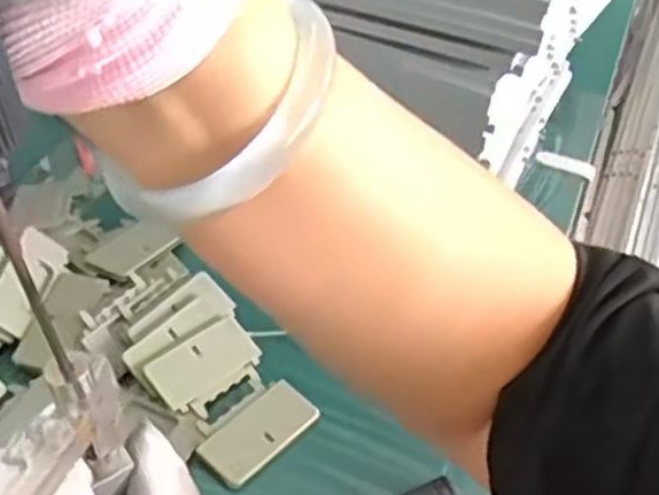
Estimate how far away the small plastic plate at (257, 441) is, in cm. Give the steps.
Endpoints: (213, 471), (301, 394)
Physical size ≈ 8.3 cm
Size in the image = √((301 − 213)² + (471 − 394)²) = 117 px
Focal length ≈ 850 px
Depth = focal length × physical size ÷ size in the image = 850 × 8.3 ÷ 117 = 60.3 cm
